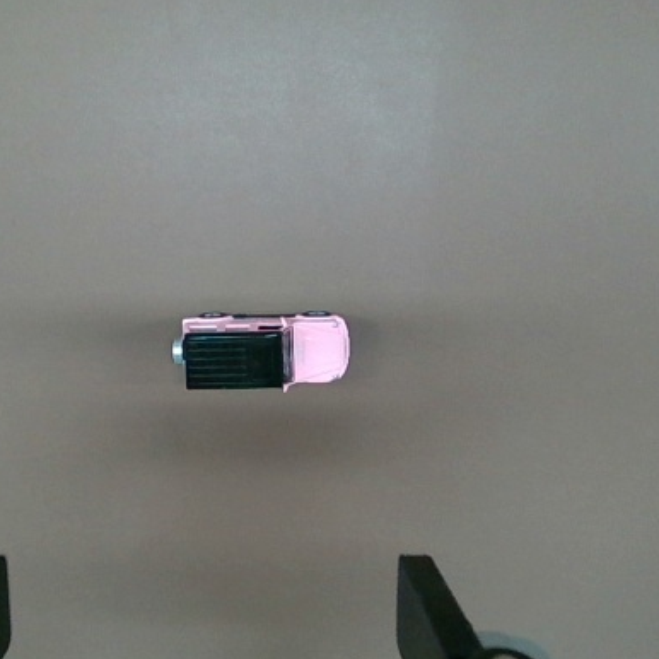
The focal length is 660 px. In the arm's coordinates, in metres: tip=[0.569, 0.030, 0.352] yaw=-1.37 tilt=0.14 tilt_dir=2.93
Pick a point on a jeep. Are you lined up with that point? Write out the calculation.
Jeep: pixel (260, 354)
Where the gripper would land: (258, 299)
Error right in the picture: about 0.003 m
Error up in the picture: about -0.029 m
Picture right, in the arm's axes = (cos(yaw), sin(yaw)) = (cos(-1.37), sin(-1.37)) = (0.199, -0.980)
Picture up, in the arm's axes = (-sin(yaw), cos(yaw)) = (0.980, 0.199)
Move = error right * picture right + error up * picture up = 0.003 * (0.199, -0.980) + (-0.029) * (0.980, 0.199) = (-0.028, -0.009) m
Goal = tip + move = (0.569, 0.030) + (-0.028, -0.009) = (0.541, 0.021) m
Distance to move = sqrt((-0.028)^2 + (-0.009)^2) = 0.029 m
Lined up (within 0.02 m)? 0.029 >= 0.02, so no
